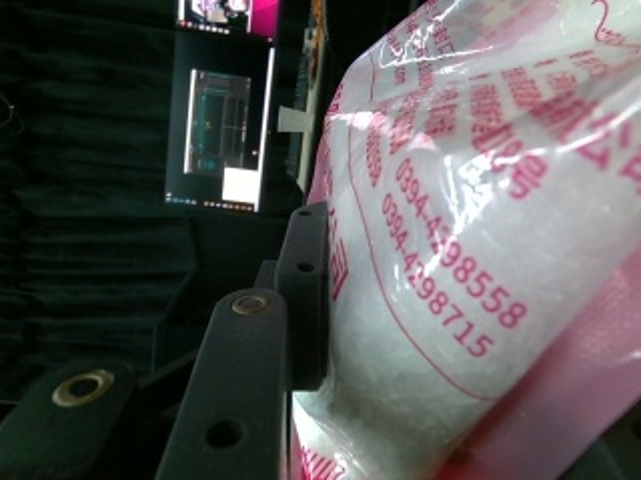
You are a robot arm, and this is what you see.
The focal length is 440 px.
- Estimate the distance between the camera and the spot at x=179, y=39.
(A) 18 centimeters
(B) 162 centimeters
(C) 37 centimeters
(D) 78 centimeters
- B
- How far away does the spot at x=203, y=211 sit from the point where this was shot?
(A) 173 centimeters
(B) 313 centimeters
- A
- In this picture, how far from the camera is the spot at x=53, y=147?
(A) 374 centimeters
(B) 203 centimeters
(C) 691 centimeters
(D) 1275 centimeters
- B
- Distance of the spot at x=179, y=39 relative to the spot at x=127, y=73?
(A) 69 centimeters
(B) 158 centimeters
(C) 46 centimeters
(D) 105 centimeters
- C
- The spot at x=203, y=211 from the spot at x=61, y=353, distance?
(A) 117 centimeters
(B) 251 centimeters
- A
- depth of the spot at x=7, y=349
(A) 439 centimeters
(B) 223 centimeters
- B
